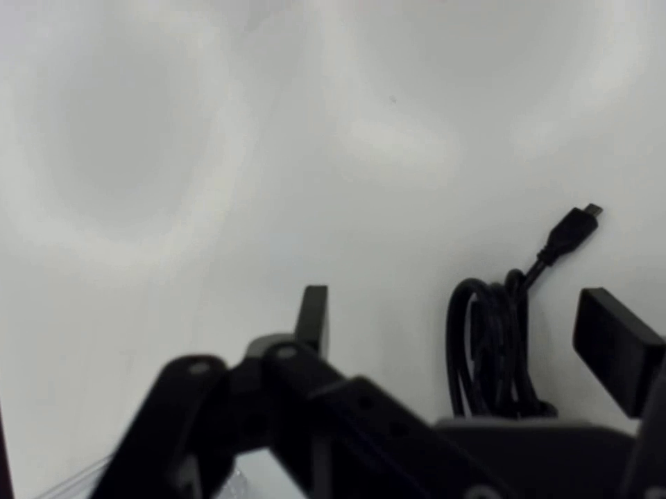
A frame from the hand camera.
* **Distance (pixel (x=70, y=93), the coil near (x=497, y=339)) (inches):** 9.4
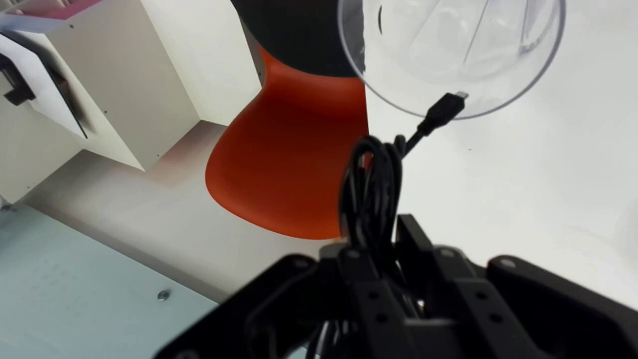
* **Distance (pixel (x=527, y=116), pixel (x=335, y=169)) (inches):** 14.1
